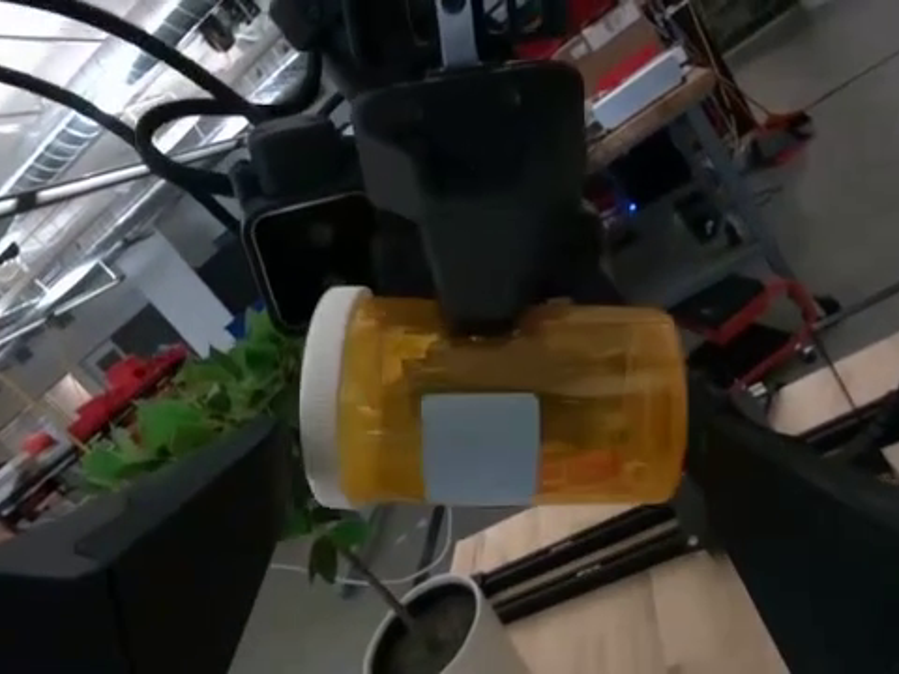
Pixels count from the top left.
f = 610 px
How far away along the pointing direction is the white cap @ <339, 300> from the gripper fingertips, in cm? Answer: Approximately 2.8 centimeters.
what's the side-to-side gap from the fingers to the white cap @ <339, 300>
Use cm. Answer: 3.4 centimeters left.
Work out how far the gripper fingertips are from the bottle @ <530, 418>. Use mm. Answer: Approximately 13 millimeters.
